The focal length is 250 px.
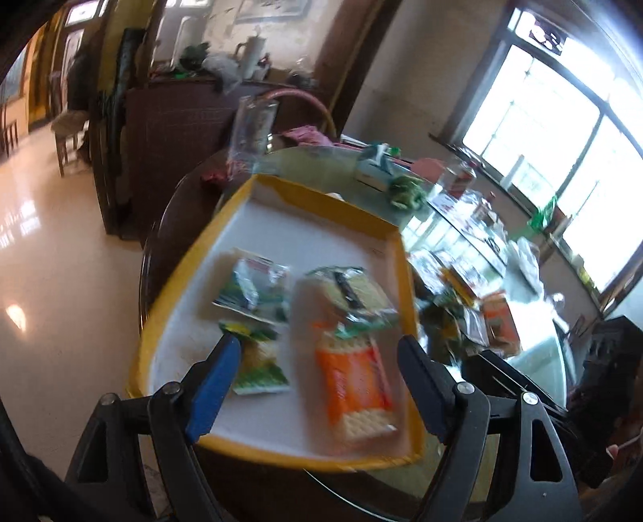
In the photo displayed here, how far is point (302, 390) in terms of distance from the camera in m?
0.190

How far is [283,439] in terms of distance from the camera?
0.511 ft

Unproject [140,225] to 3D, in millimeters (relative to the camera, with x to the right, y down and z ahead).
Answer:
(-944, -245, 1053)

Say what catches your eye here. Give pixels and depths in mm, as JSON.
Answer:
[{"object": "pale biscuit pack", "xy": [349, 292], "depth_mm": 249}, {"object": "orange cracker pack", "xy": [354, 393], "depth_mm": 184}, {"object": "small green-yellow packet", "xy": [257, 361], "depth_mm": 171}, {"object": "yellow tray", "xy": [321, 200], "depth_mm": 339}, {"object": "dark wooden cabinet", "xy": [173, 132], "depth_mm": 884}, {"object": "green-and-white packet", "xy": [257, 289], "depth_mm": 226}]

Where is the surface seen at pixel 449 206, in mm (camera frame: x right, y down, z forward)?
(409, -205, 681)

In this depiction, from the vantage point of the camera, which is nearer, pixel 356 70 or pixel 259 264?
pixel 259 264

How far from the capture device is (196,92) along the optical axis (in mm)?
829

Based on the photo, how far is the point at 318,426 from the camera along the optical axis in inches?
6.76

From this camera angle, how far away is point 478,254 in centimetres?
54.0

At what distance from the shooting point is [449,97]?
123.7cm

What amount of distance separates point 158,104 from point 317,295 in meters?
1.146

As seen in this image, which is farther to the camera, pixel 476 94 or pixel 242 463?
pixel 476 94

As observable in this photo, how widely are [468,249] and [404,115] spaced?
1.530 meters

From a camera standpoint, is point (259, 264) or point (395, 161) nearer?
point (259, 264)

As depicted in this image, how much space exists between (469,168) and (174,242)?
96.0cm

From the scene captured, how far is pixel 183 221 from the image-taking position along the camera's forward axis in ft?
1.019

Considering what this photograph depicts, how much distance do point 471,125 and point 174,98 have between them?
1.853m

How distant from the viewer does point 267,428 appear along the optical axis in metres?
0.159
